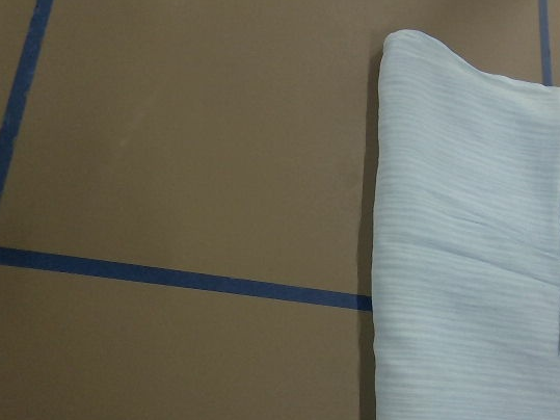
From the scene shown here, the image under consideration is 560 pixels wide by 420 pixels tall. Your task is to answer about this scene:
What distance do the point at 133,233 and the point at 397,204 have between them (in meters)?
0.175

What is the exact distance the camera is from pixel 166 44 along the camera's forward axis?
0.331 metres

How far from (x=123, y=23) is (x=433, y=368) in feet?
1.006

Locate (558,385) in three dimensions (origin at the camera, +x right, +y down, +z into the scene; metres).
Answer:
(0.200, 0.126, 0.341)

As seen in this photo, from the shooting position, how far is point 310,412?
0.293 metres

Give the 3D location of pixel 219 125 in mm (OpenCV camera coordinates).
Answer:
(-40, -57, 326)

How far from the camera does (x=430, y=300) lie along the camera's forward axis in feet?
1.060

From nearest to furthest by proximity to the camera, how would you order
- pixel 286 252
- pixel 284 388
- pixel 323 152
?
pixel 284 388 → pixel 286 252 → pixel 323 152

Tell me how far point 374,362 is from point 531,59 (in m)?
0.295

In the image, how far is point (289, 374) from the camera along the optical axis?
0.969 ft

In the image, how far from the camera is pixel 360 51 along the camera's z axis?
1.221 ft

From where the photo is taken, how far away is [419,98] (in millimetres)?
364

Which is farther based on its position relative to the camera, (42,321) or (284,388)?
(284,388)

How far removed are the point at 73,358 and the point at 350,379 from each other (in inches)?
6.57

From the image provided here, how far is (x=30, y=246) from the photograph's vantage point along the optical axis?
276 millimetres

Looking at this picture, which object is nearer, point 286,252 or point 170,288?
point 170,288

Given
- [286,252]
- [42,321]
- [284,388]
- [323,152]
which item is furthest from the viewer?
[323,152]

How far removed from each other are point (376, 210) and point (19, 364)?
236 mm

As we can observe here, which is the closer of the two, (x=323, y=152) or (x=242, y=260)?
(x=242, y=260)

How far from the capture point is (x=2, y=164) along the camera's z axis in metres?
0.284

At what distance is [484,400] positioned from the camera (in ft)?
1.047

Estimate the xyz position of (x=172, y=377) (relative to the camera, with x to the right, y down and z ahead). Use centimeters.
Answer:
(-6.2, 9.7, 27.8)

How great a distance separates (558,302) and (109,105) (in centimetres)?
34.8
